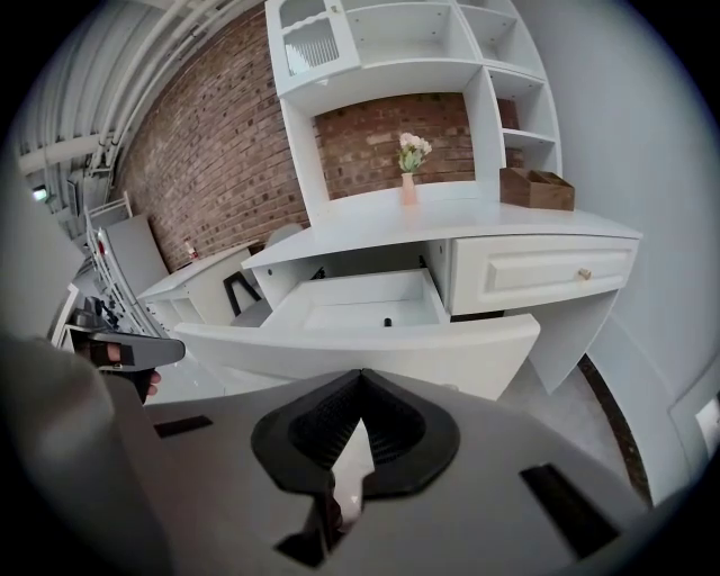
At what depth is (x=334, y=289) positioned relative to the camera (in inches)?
17.38

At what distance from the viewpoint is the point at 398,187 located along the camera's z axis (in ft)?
2.282

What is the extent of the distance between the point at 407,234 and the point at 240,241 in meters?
1.255

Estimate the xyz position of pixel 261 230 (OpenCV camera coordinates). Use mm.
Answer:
(-647, -369, 974)

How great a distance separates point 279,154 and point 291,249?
84.0 cm

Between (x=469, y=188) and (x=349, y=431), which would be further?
(x=469, y=188)

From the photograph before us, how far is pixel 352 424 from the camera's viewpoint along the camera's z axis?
9.4 centimetres

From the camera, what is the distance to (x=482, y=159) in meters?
0.498

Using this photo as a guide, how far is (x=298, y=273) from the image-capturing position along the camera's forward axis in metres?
0.481

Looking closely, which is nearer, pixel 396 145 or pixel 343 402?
pixel 343 402

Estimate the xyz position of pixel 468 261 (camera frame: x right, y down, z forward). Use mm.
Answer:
(166, -40, 238)

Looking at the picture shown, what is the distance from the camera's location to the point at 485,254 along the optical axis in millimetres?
228

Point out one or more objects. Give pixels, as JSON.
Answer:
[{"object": "closed drawer", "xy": [541, 270]}]

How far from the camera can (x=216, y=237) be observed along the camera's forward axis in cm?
105.2

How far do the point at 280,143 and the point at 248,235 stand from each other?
0.623m

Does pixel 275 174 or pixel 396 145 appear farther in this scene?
pixel 275 174

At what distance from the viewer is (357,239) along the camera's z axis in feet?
0.853

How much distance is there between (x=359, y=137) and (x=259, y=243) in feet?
2.879
